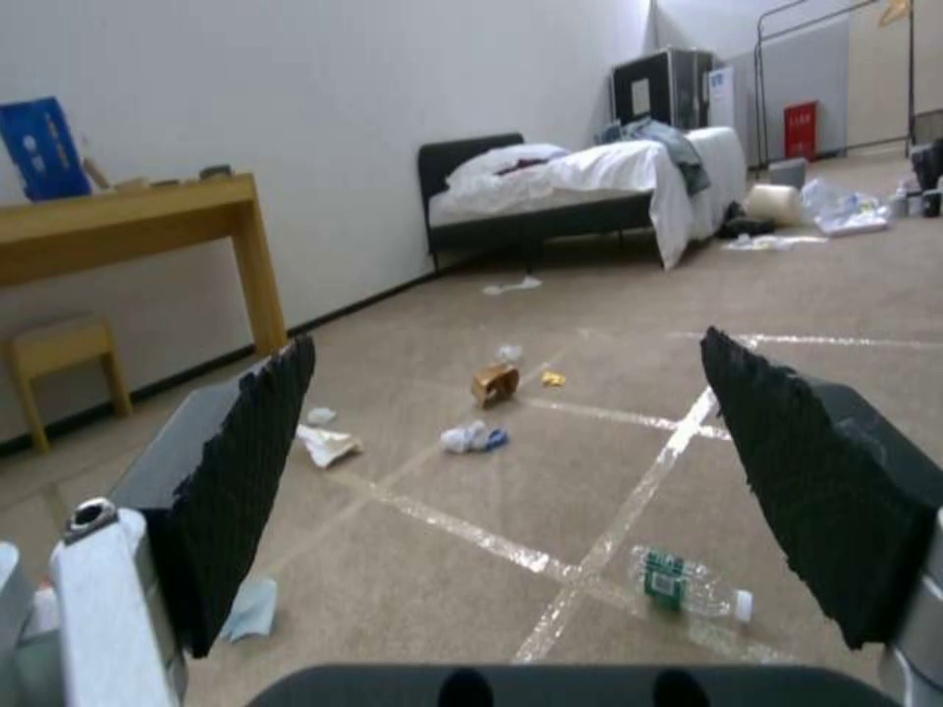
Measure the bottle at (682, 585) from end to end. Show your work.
Actual span ≈ 19.8 cm
Edges: (630, 568), (752, 609)
Span in the image = √((752 - 630)² + (609 - 568)²) = 129 px
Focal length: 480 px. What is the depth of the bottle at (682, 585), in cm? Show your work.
Depth = focal length · actual span / span in the image = 480 · 19.8 / 129 = 73.7 cm
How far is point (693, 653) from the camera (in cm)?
68.2
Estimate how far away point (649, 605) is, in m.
0.772
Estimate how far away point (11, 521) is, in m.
1.555
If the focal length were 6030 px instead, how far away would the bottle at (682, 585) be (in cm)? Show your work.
Depth = focal length · actual span / span in the image = 6030 · 19.8 / 129 = 925.5 cm
